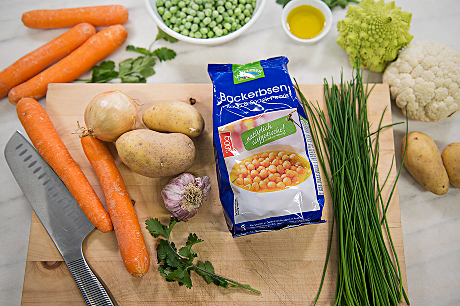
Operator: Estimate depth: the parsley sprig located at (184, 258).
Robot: About 35.7 cm
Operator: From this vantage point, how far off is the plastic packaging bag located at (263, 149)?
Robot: About 32.6 cm
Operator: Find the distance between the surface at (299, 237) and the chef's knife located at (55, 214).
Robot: About 27.9 cm
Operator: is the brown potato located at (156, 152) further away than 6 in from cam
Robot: Yes
